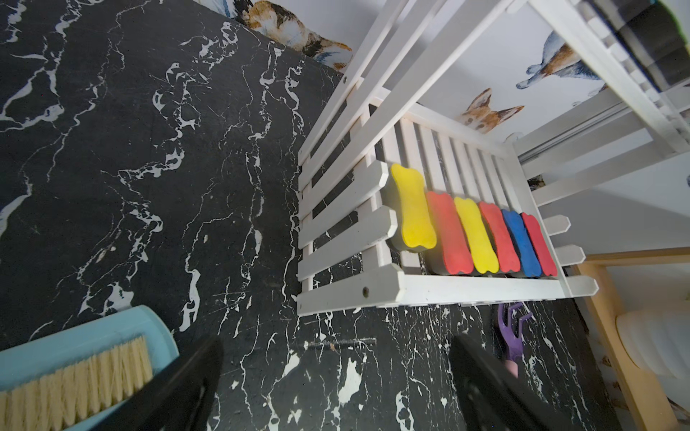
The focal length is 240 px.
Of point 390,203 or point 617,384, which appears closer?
point 390,203

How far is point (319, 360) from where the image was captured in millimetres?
266

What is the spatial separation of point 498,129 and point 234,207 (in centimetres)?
72.8

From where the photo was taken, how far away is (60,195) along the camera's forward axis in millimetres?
214

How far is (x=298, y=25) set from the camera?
1.403 feet

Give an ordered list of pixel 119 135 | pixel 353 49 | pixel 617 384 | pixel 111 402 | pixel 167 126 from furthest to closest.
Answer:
pixel 617 384 > pixel 353 49 > pixel 167 126 > pixel 119 135 > pixel 111 402

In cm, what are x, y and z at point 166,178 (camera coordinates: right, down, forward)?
(-18.4, -3.2, 25.9)

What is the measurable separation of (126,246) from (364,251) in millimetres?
219

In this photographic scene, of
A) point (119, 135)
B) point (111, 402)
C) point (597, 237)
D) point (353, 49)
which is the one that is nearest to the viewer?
point (111, 402)

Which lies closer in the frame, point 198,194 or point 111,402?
point 111,402

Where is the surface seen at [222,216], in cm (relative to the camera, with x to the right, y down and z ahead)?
(-13.0, 0.7, 27.2)

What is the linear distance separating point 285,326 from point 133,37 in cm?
37.7

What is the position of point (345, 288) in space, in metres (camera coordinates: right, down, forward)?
(0.006, 0.057, 0.188)

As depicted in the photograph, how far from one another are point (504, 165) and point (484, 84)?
28.8 centimetres

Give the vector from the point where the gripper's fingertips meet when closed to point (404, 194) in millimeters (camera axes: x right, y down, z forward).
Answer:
(54, -63, 102)

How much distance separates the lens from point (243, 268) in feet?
0.864

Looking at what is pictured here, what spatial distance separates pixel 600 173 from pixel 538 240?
0.328 ft

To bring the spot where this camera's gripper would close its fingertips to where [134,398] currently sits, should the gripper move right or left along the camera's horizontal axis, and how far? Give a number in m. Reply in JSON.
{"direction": "left", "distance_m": 0.058}

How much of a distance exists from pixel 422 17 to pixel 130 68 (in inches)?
12.88

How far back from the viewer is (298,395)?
244 mm

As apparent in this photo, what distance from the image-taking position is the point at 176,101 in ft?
0.969

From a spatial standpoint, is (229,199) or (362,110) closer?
(362,110)

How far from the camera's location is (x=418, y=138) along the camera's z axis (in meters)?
0.287

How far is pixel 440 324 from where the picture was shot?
363mm

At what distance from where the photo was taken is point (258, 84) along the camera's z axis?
366 millimetres

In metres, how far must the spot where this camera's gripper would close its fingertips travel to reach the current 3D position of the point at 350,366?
0.219

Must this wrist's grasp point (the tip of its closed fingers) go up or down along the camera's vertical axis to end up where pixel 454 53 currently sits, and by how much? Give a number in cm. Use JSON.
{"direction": "up", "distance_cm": 12.8}
